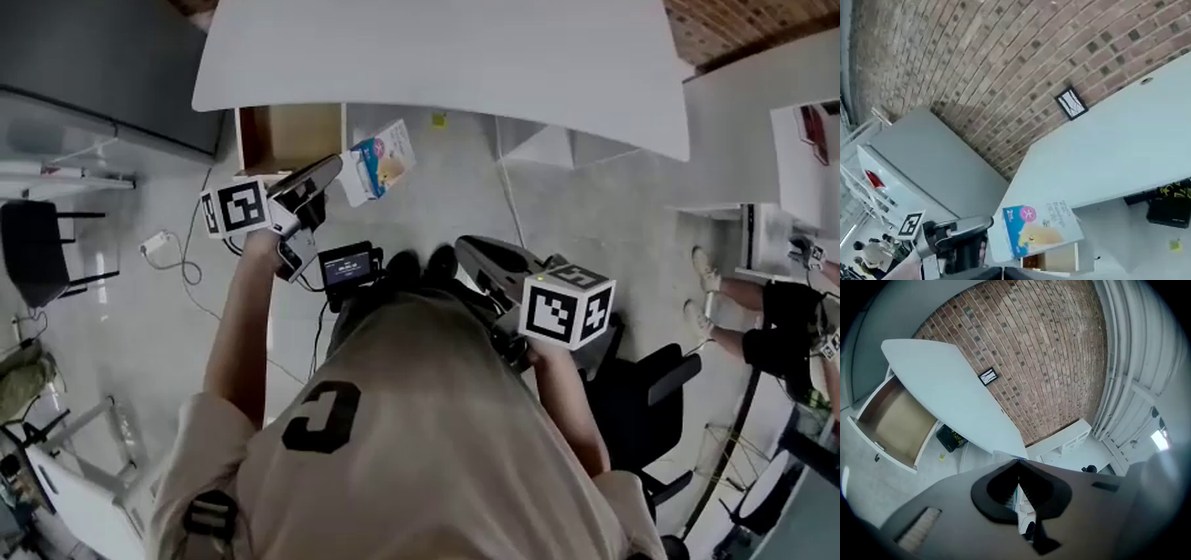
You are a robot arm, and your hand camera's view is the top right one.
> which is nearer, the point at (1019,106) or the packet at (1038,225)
The packet at (1038,225) is nearer.
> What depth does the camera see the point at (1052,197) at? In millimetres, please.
It's 523 millimetres away.
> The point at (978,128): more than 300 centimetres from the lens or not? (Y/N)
N.
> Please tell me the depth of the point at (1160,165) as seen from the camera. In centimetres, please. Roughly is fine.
Its depth is about 31 centimetres.
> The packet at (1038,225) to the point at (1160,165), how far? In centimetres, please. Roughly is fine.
It comes to 31 centimetres.
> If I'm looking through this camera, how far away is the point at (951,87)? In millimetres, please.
About 1116 millimetres from the camera.
